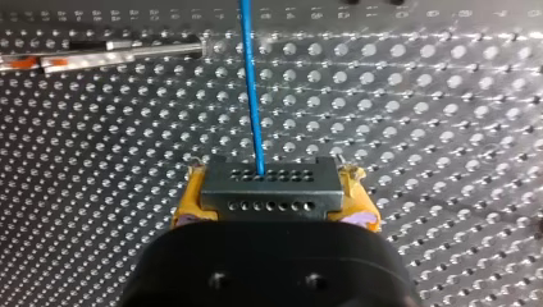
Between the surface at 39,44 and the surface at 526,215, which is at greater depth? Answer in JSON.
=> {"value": "surface at 39,44"}
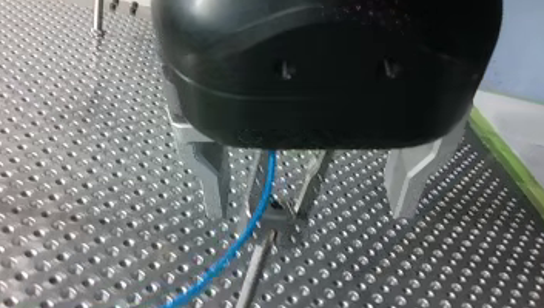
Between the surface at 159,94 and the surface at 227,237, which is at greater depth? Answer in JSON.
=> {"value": "surface at 159,94"}
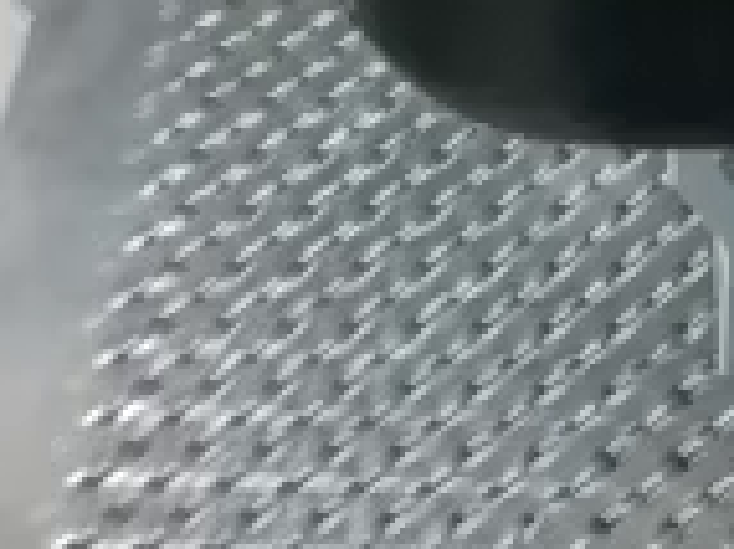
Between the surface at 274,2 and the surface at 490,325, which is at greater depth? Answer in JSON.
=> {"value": "surface at 274,2"}
